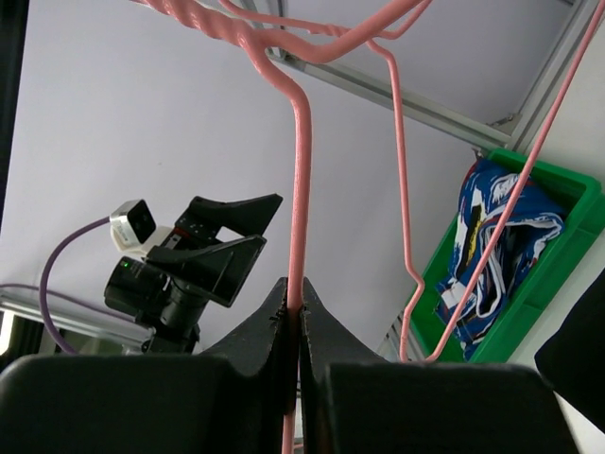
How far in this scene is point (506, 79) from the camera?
71.9 centimetres

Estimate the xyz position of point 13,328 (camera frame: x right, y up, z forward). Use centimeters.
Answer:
(-255.8, -87.2, 324.2)

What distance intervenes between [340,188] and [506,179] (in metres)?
0.310

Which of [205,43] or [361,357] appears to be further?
[205,43]

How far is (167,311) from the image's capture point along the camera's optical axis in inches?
18.47

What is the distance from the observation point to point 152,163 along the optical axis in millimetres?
757

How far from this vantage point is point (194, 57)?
682mm

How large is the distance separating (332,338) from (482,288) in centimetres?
48.1

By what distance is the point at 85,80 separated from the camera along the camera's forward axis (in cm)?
69.0

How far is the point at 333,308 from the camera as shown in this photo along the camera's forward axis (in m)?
0.895

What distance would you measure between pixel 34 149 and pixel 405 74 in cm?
74.5

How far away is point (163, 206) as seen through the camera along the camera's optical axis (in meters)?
0.794

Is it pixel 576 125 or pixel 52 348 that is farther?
pixel 52 348

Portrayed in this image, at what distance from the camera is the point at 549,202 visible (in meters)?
0.488

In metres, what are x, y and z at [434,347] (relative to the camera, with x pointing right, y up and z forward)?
(0.238, -0.211, 0.664)

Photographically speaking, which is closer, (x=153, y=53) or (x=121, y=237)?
(x=121, y=237)

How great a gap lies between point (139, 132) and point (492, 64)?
2.302 feet

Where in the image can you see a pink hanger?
(301, 170)
